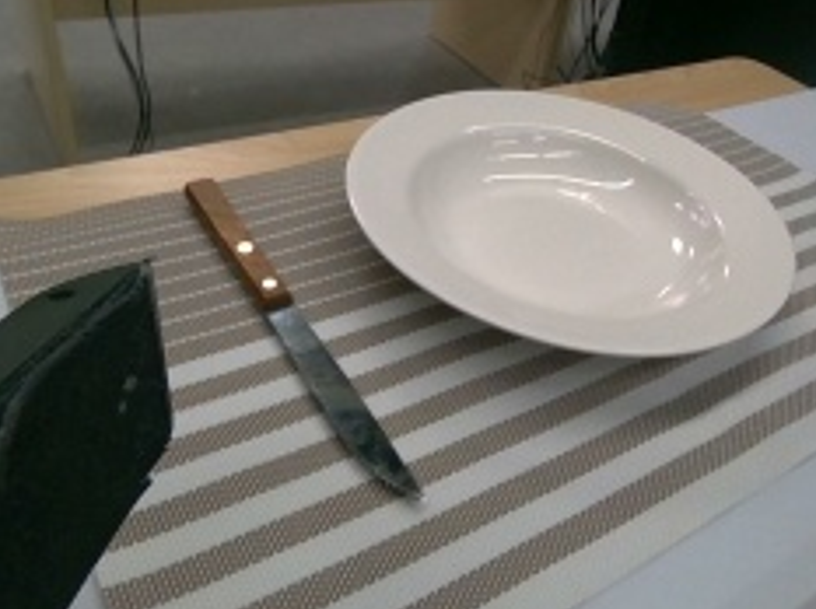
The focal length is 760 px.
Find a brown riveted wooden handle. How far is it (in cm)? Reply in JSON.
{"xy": [225, 225], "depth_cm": 34.9}
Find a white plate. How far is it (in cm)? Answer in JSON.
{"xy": [576, 225], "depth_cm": 39.3}
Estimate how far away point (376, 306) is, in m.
0.33
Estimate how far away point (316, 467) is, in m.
0.26
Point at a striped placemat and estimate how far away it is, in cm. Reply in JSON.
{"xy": [295, 582], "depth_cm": 22.8}
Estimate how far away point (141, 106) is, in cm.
164.4
